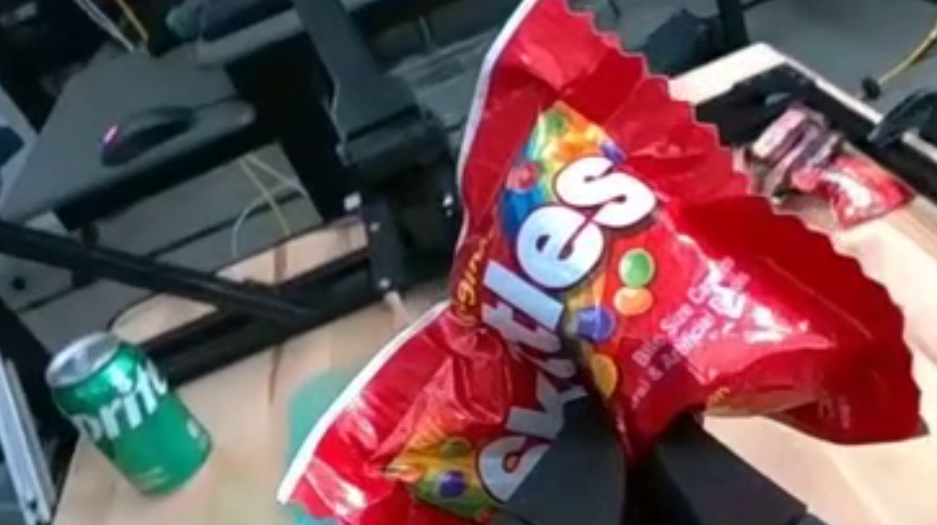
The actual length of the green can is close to 12.9 centimetres.
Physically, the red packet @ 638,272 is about 6.6 centimetres in length.
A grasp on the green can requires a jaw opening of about 6.3 centimetres.
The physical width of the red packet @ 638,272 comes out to 3.1 centimetres.
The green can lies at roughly 58.0 centimetres from the camera.
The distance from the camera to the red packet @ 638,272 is 9.9 centimetres.
